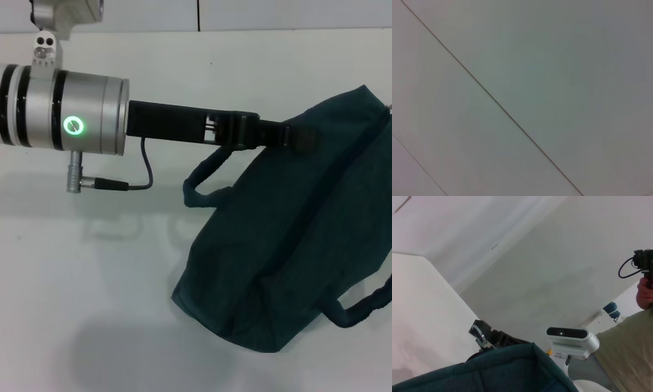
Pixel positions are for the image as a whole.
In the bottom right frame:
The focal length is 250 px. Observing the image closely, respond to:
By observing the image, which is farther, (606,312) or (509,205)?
(606,312)

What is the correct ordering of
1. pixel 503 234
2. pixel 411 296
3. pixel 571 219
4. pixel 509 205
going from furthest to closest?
1. pixel 571 219
2. pixel 503 234
3. pixel 509 205
4. pixel 411 296

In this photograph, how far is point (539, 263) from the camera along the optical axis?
1.504 metres

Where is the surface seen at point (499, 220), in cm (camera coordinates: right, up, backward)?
(-7.4, 26.4, -88.6)

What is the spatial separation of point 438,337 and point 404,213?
0.818ft

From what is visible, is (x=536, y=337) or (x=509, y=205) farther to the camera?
(x=536, y=337)

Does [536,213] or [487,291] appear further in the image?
[487,291]

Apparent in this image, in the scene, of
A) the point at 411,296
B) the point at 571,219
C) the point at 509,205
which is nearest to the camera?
the point at 411,296

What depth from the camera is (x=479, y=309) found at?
1.565 metres

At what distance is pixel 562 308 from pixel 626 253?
49.8 cm

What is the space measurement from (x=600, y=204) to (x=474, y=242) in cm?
87.8

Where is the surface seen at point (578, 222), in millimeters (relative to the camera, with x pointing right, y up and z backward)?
(344, 421, -1454)

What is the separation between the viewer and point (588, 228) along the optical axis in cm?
146.0

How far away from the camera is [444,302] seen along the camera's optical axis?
0.644 m

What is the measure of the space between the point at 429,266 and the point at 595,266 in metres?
1.084

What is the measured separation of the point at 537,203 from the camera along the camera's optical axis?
1.057 m

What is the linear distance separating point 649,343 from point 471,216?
0.660 metres

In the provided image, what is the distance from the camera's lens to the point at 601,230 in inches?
57.40

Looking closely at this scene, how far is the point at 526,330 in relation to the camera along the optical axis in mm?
1602

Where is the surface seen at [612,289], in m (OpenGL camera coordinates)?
(0.572, 0.031, -1.547)

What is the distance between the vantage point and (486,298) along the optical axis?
1546mm

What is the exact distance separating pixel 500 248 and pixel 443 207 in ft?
2.429

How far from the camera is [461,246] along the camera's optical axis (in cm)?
84.9
